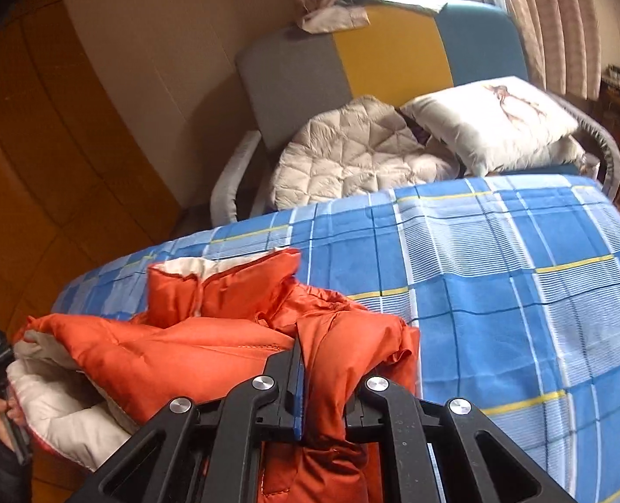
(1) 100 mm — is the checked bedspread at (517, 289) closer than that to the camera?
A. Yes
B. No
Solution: B
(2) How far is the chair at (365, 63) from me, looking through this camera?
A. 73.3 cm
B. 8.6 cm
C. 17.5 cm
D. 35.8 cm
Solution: A
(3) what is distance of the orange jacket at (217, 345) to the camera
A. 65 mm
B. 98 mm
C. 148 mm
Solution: C
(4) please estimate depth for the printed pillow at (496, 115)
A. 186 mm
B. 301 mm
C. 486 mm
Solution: C
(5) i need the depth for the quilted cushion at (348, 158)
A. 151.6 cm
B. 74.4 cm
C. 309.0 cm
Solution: B
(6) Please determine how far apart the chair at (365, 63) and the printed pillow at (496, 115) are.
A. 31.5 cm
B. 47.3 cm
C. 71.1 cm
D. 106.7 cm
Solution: B
